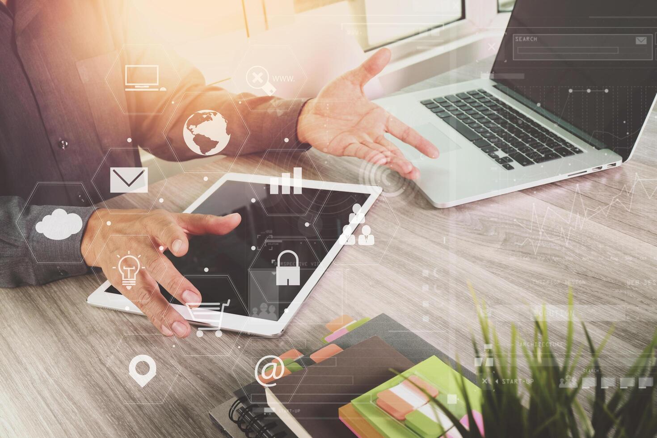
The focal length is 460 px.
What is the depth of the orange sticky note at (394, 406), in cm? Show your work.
Edges: (377, 393), (407, 414)
Actual size ~ 2.7 cm
Apparent size = sqrt((407 - 377)**2 + (414 - 393)**2) = 37 px
Distance from the camera = focal length * actual size / apparent size = 460 * 2.7 / 37 = 33.6 cm
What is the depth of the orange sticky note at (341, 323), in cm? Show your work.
Edges: (327, 329), (350, 316)
Actual size ~ 2.8 cm
Apparent size = sqrt((350 - 327)**2 + (329 - 316)**2) = 26 px
Distance from the camera = focal length * actual size / apparent size = 460 * 2.8 / 26 = 49.5 cm
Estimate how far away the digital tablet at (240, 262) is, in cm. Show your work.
Edges: (87, 300), (379, 188)
Actual size ~ 34.1 cm
Apparent size = sqrt((379 - 87)**2 + (300 - 188)**2) = 313 px
Distance from the camera = focal length * actual size / apparent size = 460 * 34.1 / 313 = 50.1 cm
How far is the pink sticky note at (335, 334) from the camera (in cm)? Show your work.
Edges: (325, 340), (346, 329)
Actual size ~ 2.5 cm
Apparent size = sqrt((346 - 325)**2 + (340 - 329)**2) = 24 px
Distance from the camera = focal length * actual size / apparent size = 460 * 2.5 / 24 = 47.9 cm
